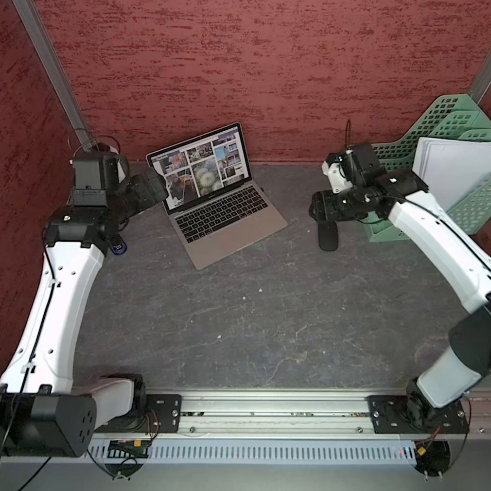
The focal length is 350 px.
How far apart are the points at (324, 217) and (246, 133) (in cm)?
55.5
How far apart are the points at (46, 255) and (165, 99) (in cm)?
71.0
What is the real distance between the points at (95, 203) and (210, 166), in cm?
57.3
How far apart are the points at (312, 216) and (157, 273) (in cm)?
46.6
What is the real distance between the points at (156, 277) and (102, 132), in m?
0.539
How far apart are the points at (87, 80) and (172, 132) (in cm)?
28.8
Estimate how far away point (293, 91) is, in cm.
104.6
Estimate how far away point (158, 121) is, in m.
1.134
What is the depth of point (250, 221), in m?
1.068
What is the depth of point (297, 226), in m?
1.072
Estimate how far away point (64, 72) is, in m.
0.999
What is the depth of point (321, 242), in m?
1.019
